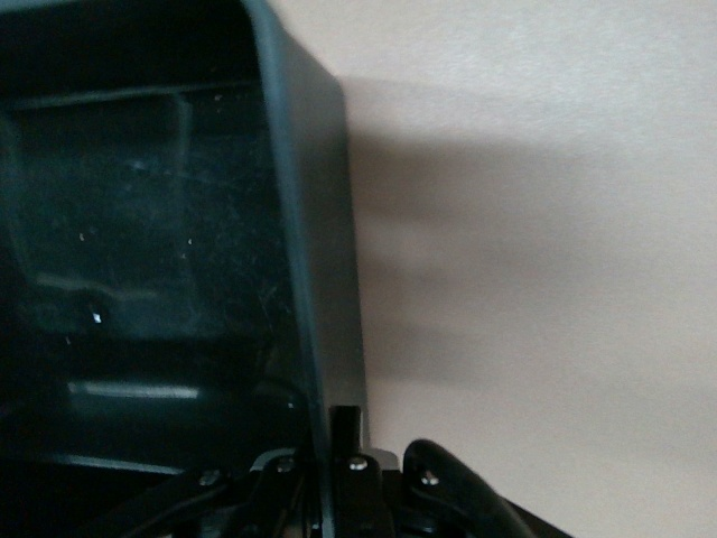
more distant: pixel (337,475) or pixel (150,281)	pixel (150,281)
pixel (150,281) to pixel (603,377) straight line	23.6cm
deeper of pixel (603,377) and pixel (174,261)	pixel (174,261)
pixel (220,160) range from camera	21.1cm
pixel (126,271) depth	24.0cm
pixel (450,388) depth estimate	21.7cm
